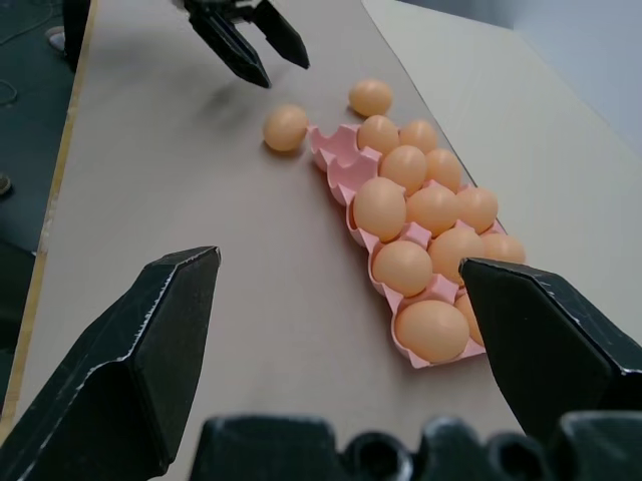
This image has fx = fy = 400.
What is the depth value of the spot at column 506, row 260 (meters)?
0.301 meters
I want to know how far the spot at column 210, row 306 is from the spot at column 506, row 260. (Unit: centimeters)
26.7 centimeters
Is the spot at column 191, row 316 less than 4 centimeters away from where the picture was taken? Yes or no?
no
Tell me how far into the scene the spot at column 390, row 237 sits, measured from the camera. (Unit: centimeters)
29.1 centimeters
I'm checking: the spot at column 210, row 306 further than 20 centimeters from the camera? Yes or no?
no
